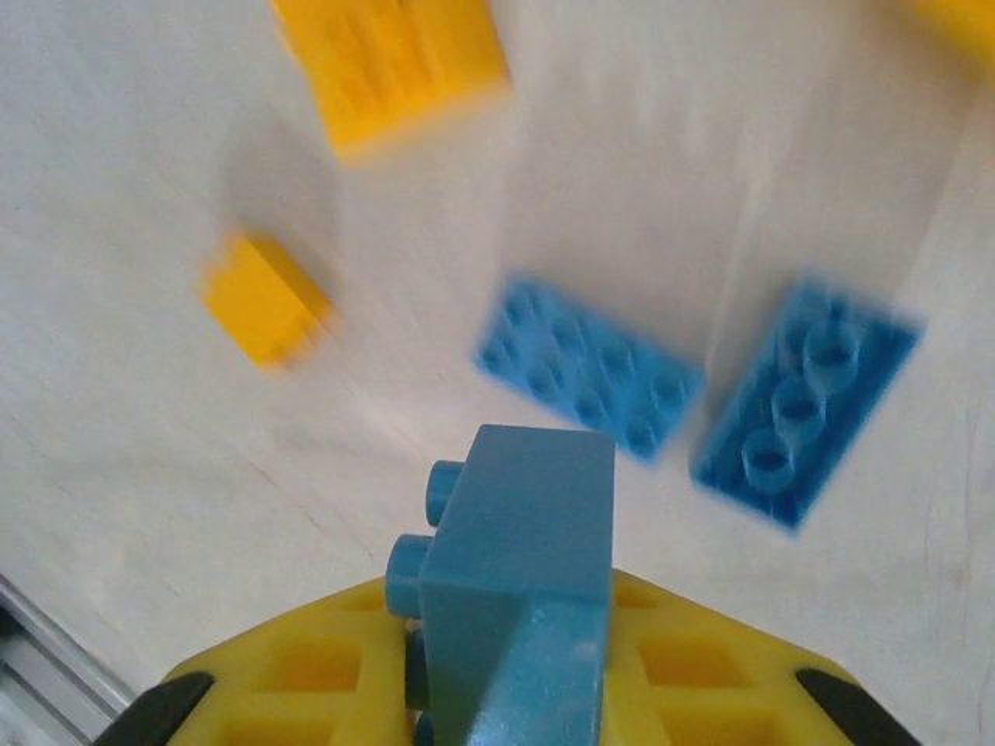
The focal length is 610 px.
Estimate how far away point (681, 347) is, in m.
0.188
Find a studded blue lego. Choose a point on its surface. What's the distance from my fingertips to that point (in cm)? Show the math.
Where the fingertips would meet: pixel (500, 605), depth ≈ 9.3 cm
Studded blue lego: pixel (834, 350), depth ≈ 15.7 cm
Forward = object depth - fingertip depth = 15.7 - 9.3 = 6.4 cm
Right of the fingertips ≈ 8.8 cm
Down from the fingertips ≈ -4.1 cm
Straight-line distance = √(forward² + right² + down²) = √(6.4² + 8.8² + (-4.1)²) = 11.6 cm
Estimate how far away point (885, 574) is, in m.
0.184
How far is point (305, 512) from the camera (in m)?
0.242
